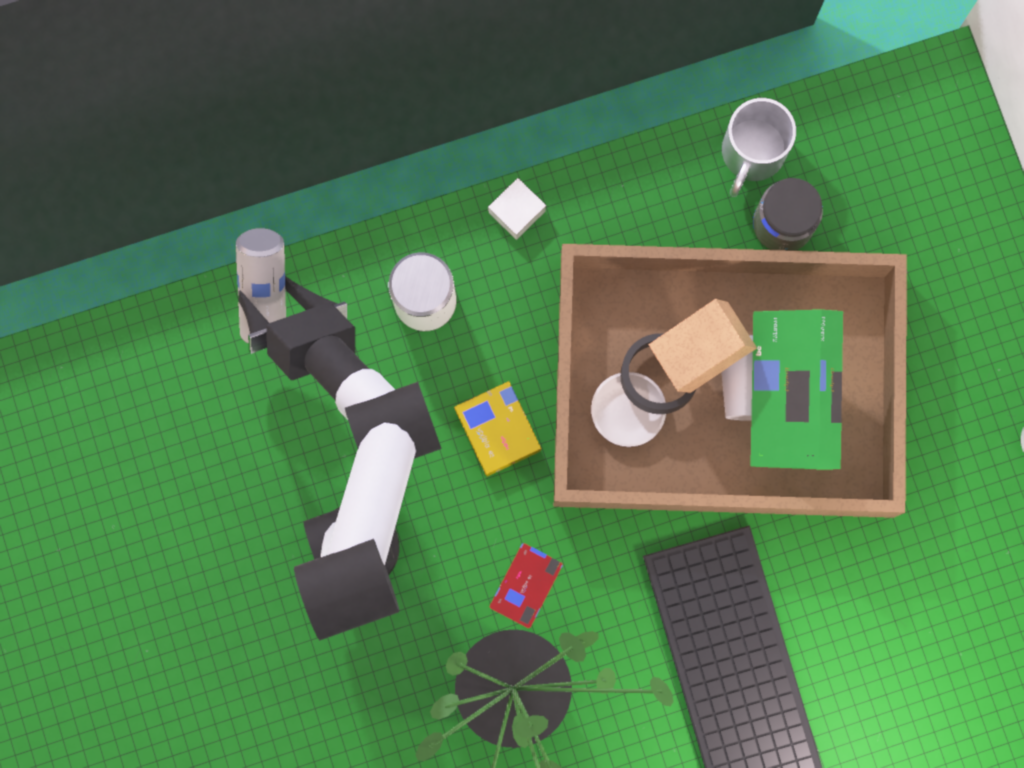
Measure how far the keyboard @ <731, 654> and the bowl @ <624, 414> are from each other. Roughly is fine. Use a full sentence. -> Between the keyboard @ <731, 654> and the bowl @ <624, 414>, the distance is 31 centimeters.
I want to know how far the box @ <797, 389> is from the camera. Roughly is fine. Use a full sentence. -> The distance between the lens and the box @ <797, 389> is 233 centimeters.
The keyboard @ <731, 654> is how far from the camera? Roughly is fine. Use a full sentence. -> From where the picture was taken, the keyboard @ <731, 654> is about 240 centimeters away.
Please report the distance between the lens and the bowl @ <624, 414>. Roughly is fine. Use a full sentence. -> The z-distance from the camera to the bowl @ <624, 414> is 245 centimeters.
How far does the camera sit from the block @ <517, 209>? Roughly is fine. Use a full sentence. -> The depth at the block @ <517, 209> is 246 centimeters.
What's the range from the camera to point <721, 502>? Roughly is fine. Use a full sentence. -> The depth of point <721, 502> is 237 centimeters.
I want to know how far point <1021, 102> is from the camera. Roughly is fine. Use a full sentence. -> Measured from the camera, point <1021, 102> is 242 centimeters away.
